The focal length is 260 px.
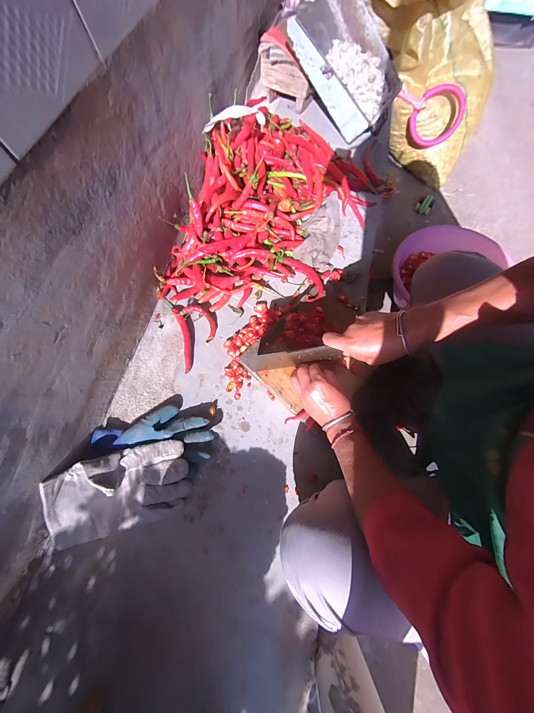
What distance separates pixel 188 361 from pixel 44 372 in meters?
0.23

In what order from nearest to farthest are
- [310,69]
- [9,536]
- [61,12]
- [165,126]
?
1. [61,12]
2. [9,536]
3. [165,126]
4. [310,69]

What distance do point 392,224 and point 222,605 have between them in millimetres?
1201

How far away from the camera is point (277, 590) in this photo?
1.327 feet

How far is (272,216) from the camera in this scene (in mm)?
574

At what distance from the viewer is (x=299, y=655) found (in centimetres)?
38.1

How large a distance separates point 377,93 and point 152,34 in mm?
660

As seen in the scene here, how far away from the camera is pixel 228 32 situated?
2.168ft

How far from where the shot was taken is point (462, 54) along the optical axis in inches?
34.58

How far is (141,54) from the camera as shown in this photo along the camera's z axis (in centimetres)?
42.7

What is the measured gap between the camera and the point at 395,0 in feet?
2.41

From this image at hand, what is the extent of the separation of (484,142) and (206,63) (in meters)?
1.28

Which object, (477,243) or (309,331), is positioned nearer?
(309,331)

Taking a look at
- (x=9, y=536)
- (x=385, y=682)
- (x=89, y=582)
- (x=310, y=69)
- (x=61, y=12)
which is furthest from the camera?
(x=310, y=69)

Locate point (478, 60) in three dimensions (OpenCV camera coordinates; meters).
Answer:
(0.733, -1.025, 0.892)

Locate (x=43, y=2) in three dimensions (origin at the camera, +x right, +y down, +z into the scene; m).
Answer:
(-0.248, -0.392, 0.286)

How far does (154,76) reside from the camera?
0.46 m

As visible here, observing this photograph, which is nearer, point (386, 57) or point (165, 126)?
point (165, 126)

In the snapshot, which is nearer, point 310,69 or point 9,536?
point 9,536

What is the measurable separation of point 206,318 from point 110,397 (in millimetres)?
246

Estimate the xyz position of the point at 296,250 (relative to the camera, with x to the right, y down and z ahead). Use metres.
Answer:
(0.070, -0.250, 0.610)

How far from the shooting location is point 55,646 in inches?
15.89

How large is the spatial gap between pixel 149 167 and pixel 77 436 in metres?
0.51
